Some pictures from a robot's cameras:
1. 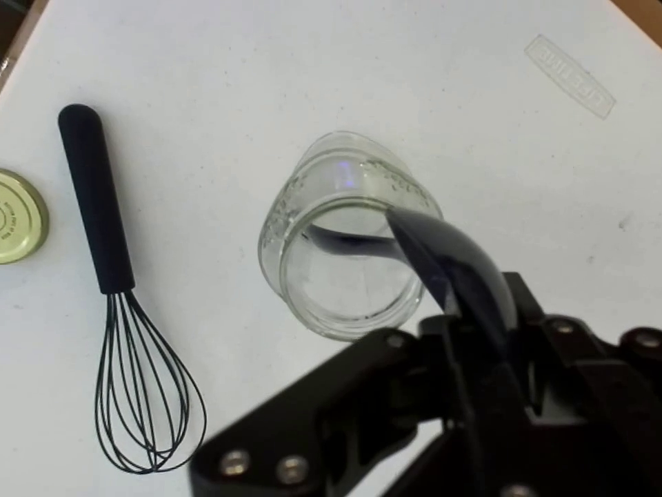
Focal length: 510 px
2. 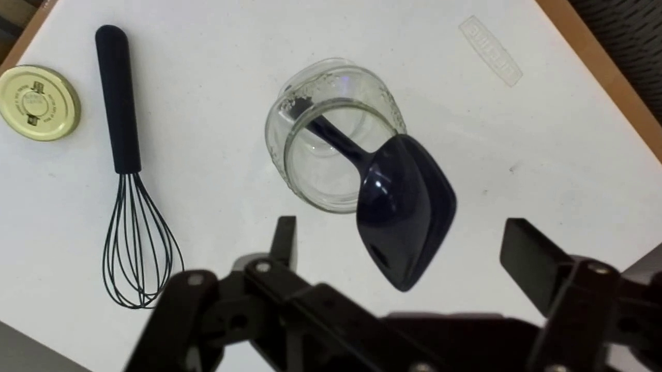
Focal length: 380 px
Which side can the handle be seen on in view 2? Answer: left
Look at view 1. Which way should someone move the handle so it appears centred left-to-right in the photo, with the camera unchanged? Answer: right
